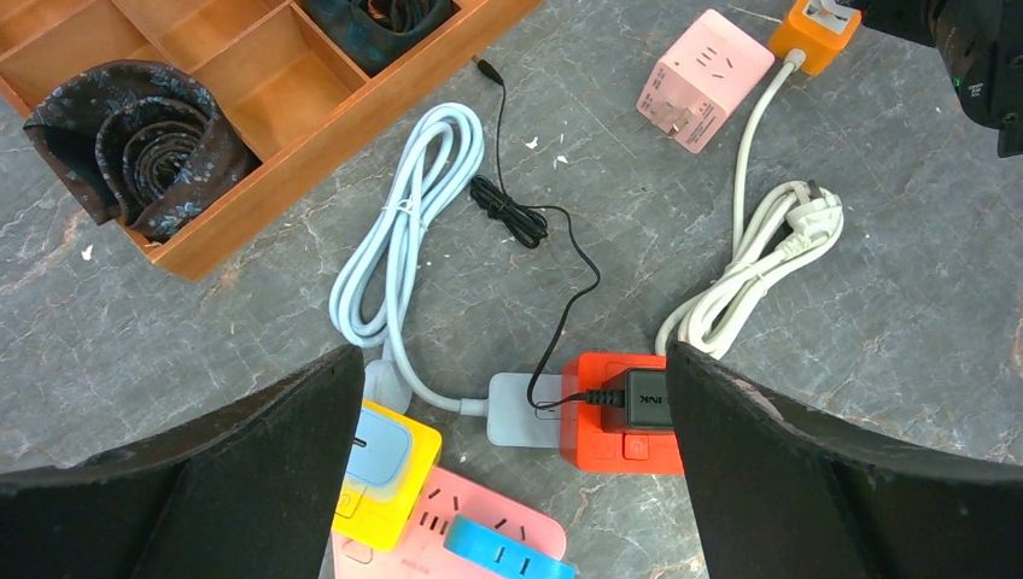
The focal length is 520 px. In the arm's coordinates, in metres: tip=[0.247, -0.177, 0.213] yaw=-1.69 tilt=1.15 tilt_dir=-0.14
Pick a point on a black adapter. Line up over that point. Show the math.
Black adapter: at (641, 415)
Going straight down, the gripper lands at: (500, 398)
Error right in the image ≈ 0.056 m
Error up in the image ≈ -0.014 m
Image right, in the arm's axes = (cos(yaw), sin(yaw)) = (cos(-1.69), sin(-1.69)) = (-0.119, -0.993)
Image up, in the arm's axes = (-sin(yaw), cos(yaw)) = (0.993, -0.119)
Move = error right × image right + error up × image up = 0.056 × (-0.119, -0.993) + (-0.014) × (0.993, -0.119) = (-0.021, -0.054) m
Goal = tip + move = (0.247, -0.177) + (-0.021, -0.054) = (0.226, -0.231) m
Length of the move = √((-0.021)² + (-0.054)²) = 0.058 m
Lined up to begin with (within 0.02 m)? 0.058 ≥ 0.02, so no
